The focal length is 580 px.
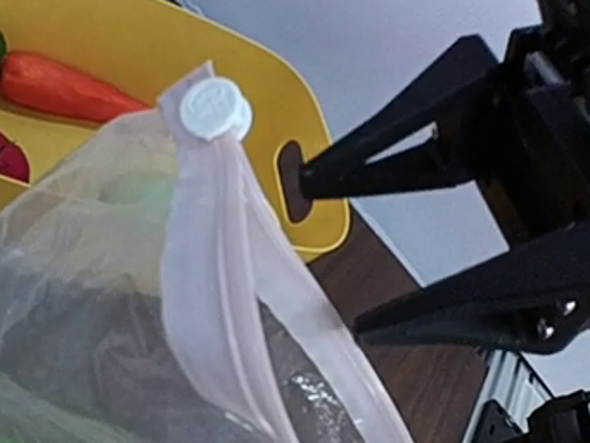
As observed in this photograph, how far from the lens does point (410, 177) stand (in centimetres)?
21.5

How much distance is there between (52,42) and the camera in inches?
16.80

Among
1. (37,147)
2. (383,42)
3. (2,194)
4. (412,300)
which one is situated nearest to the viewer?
(412,300)

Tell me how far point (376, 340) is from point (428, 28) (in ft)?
1.659

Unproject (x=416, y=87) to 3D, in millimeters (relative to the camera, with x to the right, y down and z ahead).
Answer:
(40, -44, 186)

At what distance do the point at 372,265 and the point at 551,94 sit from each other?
46.8cm

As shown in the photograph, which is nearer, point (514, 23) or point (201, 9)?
point (514, 23)

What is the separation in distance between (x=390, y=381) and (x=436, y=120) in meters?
0.407

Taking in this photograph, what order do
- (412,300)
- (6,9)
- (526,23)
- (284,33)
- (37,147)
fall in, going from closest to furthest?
1. (412,300)
2. (6,9)
3. (37,147)
4. (526,23)
5. (284,33)

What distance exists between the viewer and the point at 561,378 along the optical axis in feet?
2.286

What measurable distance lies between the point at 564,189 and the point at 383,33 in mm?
497

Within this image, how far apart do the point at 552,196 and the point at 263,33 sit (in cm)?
56.4

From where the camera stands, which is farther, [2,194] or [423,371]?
[423,371]

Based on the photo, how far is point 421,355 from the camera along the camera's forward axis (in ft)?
1.945

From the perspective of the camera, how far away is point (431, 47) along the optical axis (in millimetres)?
602

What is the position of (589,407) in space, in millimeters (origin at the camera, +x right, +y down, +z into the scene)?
(257, 167, 450)

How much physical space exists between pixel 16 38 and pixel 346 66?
1.226 ft

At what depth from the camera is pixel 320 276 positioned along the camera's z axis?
56.4 centimetres

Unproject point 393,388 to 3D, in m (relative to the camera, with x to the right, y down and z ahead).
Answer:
(0.094, 0.161, 0.539)

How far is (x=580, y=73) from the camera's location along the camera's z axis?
0.171 metres

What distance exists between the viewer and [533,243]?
15.3 centimetres

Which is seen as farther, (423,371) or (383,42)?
(383,42)

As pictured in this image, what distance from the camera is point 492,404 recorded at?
1.990 ft
